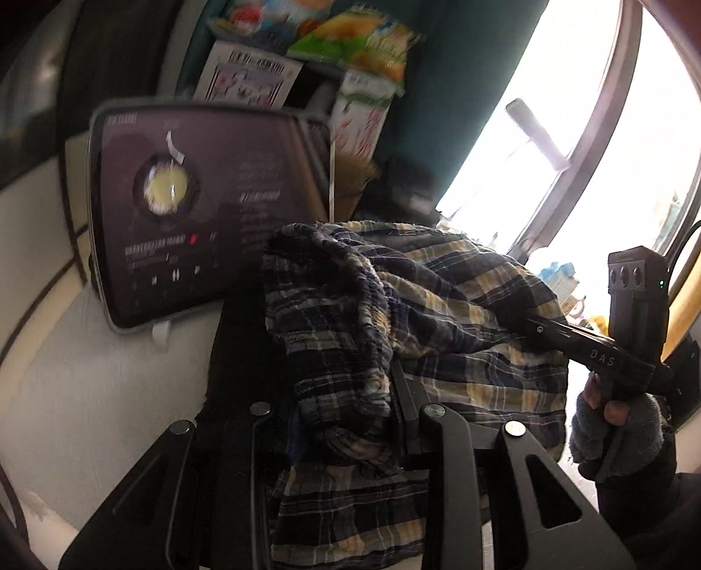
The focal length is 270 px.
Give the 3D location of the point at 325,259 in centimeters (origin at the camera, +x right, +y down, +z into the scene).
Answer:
(-0.9, -1.4, 11.8)

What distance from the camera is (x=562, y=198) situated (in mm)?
498

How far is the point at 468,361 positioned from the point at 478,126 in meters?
0.411

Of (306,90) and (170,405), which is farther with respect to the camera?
(306,90)

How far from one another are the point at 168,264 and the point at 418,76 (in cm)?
43.0

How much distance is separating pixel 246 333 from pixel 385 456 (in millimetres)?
145

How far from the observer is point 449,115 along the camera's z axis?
341mm

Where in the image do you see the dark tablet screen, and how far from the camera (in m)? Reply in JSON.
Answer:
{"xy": [197, 211], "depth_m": 0.190}

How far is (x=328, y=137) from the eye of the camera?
26.9 cm

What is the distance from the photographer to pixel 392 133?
38.5 cm

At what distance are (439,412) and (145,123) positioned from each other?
249 millimetres

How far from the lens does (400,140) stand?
1.280 feet

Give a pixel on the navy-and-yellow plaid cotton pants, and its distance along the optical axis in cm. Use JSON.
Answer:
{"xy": [438, 315], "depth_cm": 13.3}

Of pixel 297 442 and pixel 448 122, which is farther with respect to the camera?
pixel 448 122

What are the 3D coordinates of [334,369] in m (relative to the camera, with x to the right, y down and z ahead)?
(-0.005, 0.028, 0.093)

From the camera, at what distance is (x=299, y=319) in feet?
0.346

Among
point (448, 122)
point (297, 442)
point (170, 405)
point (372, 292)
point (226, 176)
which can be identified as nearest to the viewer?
point (297, 442)

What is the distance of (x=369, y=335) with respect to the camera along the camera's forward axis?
9.7 cm

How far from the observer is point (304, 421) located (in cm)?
8.4
